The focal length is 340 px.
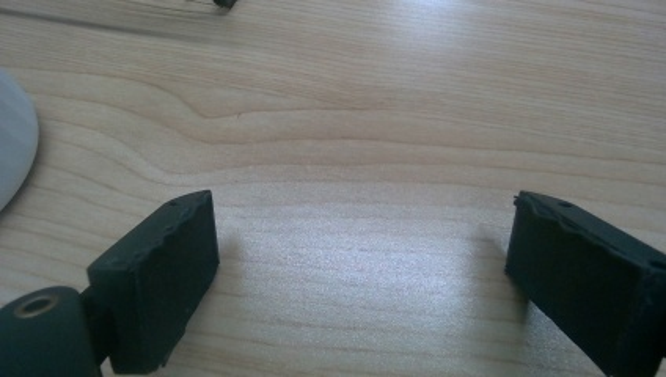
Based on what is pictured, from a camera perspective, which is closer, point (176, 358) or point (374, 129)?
point (176, 358)

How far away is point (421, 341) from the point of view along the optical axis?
9.1cm

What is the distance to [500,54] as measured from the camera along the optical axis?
0.142 m

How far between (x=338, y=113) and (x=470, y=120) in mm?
49

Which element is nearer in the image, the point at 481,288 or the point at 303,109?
the point at 481,288

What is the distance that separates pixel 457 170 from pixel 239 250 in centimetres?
7.6

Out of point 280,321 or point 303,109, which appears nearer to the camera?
point 280,321

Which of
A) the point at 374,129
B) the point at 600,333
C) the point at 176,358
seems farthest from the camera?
the point at 374,129

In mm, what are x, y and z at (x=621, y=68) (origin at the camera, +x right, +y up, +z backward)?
(118, 49, -138)

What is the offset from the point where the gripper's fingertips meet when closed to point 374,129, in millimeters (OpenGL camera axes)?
(7, 30, -11)

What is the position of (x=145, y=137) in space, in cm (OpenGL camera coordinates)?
(-6.7, 1.9, -12.2)

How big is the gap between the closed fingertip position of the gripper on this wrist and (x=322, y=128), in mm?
35

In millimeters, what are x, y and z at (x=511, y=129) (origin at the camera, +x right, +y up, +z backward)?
(66, 22, -124)

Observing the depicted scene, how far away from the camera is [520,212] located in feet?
0.270

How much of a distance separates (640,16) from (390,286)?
0.170 m

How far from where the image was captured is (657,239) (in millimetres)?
104

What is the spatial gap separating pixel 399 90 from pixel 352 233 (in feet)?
0.203

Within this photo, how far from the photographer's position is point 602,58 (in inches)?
5.53

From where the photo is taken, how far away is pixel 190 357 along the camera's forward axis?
89mm

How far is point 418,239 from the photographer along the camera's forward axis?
104 millimetres

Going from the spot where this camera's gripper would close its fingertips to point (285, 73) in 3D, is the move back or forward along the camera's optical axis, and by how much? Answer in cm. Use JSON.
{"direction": "forward", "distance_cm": 2.4}

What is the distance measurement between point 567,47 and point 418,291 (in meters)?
0.126

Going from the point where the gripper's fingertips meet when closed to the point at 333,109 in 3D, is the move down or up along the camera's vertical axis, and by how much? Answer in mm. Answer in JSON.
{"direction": "up", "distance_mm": 38}

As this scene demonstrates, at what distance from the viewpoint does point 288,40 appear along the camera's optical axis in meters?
0.145

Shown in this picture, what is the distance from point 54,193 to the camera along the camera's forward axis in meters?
0.111

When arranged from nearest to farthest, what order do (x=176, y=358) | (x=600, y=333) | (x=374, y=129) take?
(x=600, y=333), (x=176, y=358), (x=374, y=129)

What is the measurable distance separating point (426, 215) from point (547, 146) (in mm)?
54
